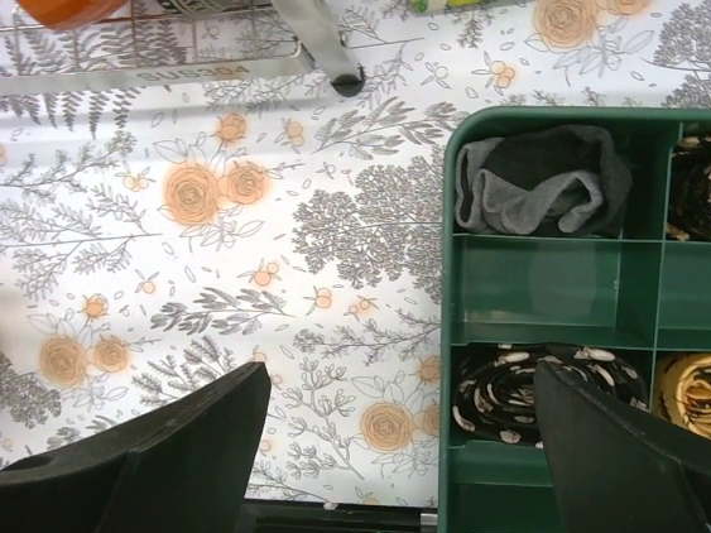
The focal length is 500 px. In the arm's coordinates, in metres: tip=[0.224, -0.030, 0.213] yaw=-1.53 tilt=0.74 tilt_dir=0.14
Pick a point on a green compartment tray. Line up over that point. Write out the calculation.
Green compartment tray: at (640, 296)
Where the gripper would land: (429, 296)
Offset right in the picture ≈ 0.128 m
Offset up in the picture ≈ 0.006 m
Picture right, in the arm's axes = (cos(yaw), sin(yaw)) = (cos(-1.53), sin(-1.53)) = (0.041, -0.999)
Picture up, in the arm's axes = (-sin(yaw), cos(yaw)) = (0.999, 0.041)
Move = offset right * picture right + offset up * picture up = 0.128 * (0.041, -0.999) + 0.006 * (0.999, 0.041) = (0.011, -0.128) m
Target = tip + move = (0.224, -0.030) + (0.011, -0.128) = (0.235, -0.158) m
Length of the move = sqrt(0.011^2 + (-0.128)^2) = 0.128 m
Lined up before the move (within 0.02 m)? 0.128 >= 0.02, so no
